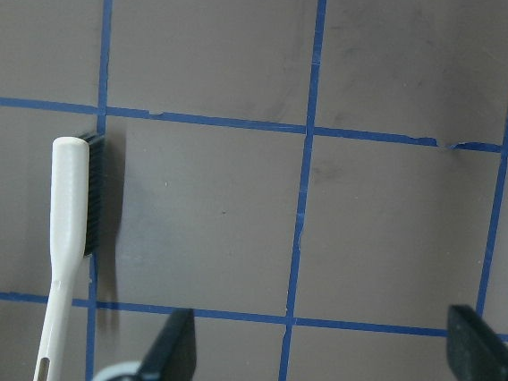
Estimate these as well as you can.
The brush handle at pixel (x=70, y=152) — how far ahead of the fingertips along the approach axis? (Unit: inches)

11.0

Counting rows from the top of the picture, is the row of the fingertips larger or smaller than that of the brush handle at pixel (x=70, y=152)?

larger

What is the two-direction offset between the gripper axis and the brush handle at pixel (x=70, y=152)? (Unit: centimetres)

left by 24.1 and up by 4.7

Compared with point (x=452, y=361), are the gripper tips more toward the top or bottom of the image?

top

